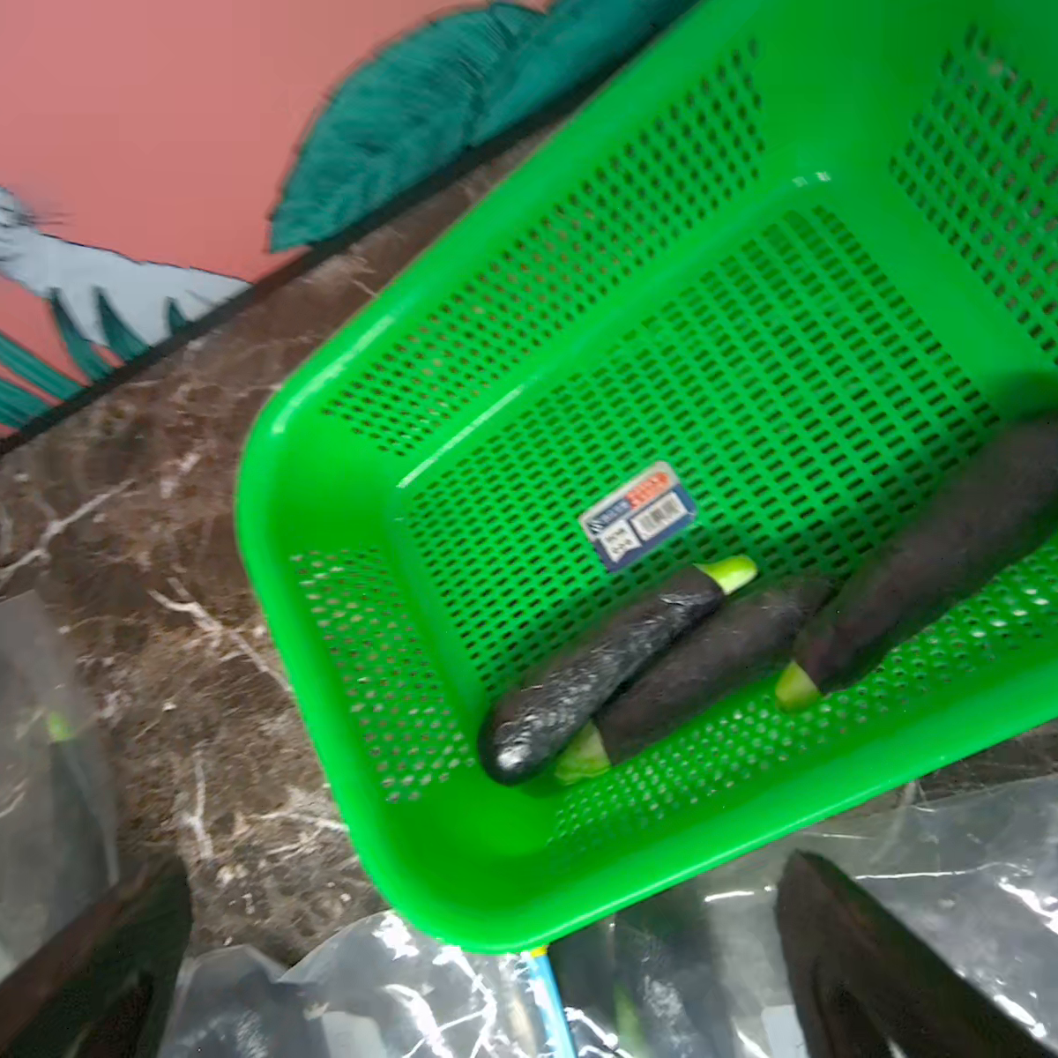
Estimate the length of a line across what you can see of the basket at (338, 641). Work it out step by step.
True size ≈ 26.9 cm
Opposite edges: (639, 59), (946, 763)
Size in pixels = √((946 - 639)² + (763 - 59)²) = 768 px
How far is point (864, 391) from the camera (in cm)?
28.7
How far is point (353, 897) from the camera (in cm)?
37.4
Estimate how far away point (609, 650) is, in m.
0.29
